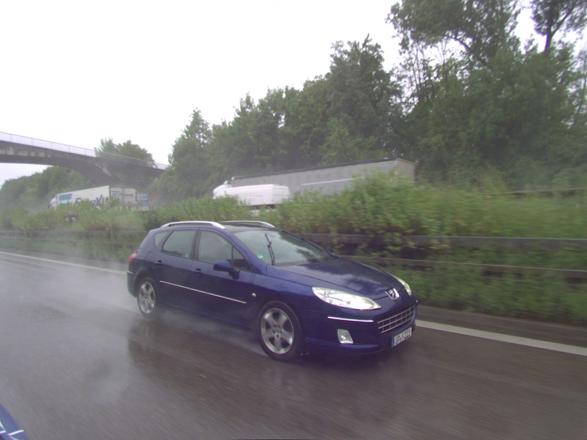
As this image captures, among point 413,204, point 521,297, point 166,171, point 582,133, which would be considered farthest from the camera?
point 166,171

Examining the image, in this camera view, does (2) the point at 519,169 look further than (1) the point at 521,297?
Yes

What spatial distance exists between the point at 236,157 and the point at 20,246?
2741 cm

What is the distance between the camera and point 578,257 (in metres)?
5.43

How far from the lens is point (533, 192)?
714 cm

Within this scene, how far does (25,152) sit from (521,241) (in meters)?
52.7

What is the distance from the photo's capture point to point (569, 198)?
737 centimetres

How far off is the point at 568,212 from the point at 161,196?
191ft

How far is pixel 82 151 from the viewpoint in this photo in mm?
50593

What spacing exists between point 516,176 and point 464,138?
4.55 metres

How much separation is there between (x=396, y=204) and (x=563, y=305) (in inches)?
114

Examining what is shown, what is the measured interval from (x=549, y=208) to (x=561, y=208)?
127 cm

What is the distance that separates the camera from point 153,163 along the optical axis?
253 feet

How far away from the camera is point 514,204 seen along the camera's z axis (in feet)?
21.2

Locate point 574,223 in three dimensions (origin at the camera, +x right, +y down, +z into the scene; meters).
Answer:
(4.40, 0.05, 5.98)

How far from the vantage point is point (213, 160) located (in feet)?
157

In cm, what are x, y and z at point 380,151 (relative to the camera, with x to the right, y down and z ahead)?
(902, -693, 3855)

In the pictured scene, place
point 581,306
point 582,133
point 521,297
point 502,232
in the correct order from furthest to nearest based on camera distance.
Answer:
point 582,133 → point 502,232 → point 521,297 → point 581,306

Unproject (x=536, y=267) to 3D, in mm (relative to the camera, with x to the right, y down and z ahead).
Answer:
(3667, 692, 5730)

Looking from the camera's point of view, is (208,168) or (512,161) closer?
(512,161)

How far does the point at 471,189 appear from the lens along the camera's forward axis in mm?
7547

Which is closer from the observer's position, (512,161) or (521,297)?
(521,297)

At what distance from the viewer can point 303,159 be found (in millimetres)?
40592
